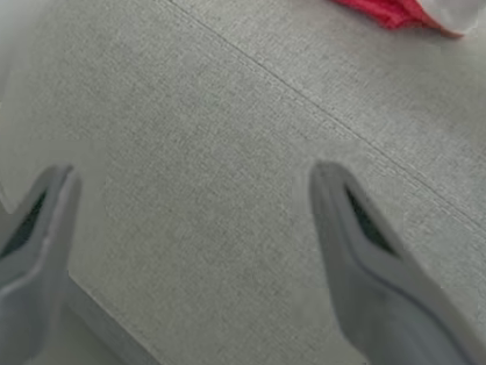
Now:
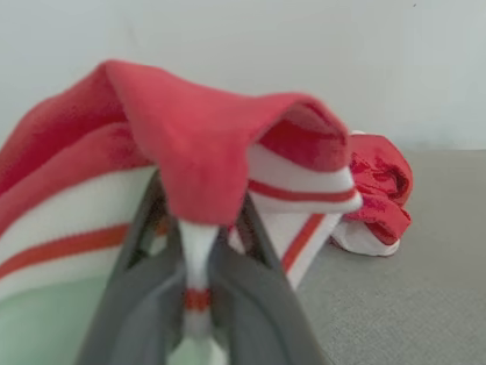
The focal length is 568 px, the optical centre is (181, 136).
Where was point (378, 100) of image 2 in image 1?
out of view
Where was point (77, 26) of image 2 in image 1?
out of view
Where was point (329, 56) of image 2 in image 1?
out of view
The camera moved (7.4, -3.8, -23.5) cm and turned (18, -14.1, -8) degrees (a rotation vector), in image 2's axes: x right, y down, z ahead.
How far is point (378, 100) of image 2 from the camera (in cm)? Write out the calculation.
Same point in image 1: out of view, so can't triangulate
Depth: about 106.6 cm
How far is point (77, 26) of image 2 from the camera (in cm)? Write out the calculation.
Same point in image 1: out of view, so can't triangulate
Depth: about 60.3 cm
